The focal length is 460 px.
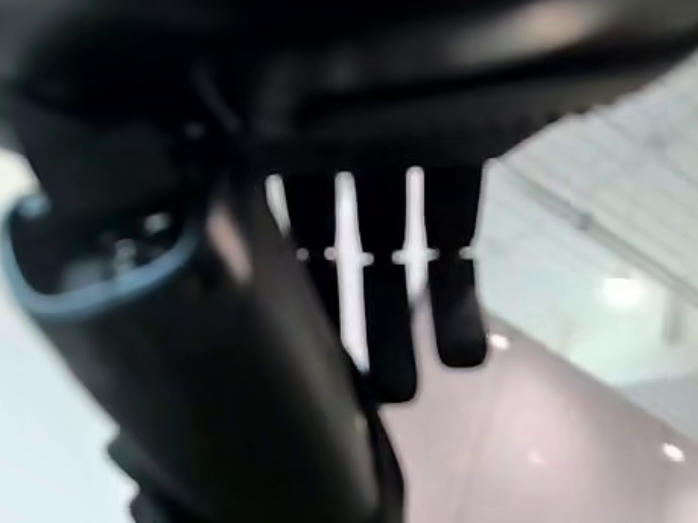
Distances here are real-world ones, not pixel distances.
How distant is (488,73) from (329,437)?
0.203 feet

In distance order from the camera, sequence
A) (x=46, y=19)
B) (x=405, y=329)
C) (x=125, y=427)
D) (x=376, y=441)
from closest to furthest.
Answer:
(x=46, y=19)
(x=125, y=427)
(x=376, y=441)
(x=405, y=329)

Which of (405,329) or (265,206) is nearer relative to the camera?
(265,206)

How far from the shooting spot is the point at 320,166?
0.07 metres

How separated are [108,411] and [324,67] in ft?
0.18

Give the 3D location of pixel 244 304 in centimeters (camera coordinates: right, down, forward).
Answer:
(-1.4, 0.6, 6.3)

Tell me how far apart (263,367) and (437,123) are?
42 millimetres

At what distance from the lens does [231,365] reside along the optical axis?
6.7 centimetres

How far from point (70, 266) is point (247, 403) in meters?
0.03

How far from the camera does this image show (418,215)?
0.387 ft

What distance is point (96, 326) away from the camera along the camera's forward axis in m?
0.06

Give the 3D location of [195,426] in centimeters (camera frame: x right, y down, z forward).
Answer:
(-2.3, 2.5, 7.0)

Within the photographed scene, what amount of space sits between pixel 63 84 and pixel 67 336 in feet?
0.10

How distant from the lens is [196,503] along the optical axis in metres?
0.08

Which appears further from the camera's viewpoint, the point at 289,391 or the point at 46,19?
the point at 289,391

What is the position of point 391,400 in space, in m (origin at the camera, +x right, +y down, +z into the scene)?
(0.012, 0.038, 0.127)

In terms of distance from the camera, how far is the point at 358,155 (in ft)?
0.22

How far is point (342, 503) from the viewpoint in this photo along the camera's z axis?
0.278 ft

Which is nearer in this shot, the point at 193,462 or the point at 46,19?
the point at 46,19

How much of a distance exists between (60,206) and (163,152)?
0.055 ft

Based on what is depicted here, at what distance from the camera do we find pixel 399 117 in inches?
2.24

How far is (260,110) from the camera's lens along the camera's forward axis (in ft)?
0.18

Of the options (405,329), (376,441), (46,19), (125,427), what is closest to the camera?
(46,19)
